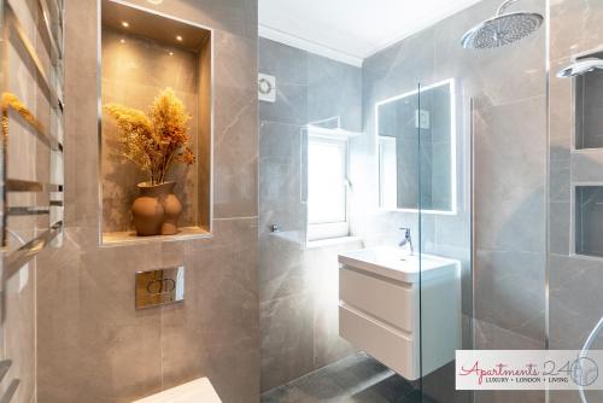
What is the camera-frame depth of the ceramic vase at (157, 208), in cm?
116.9
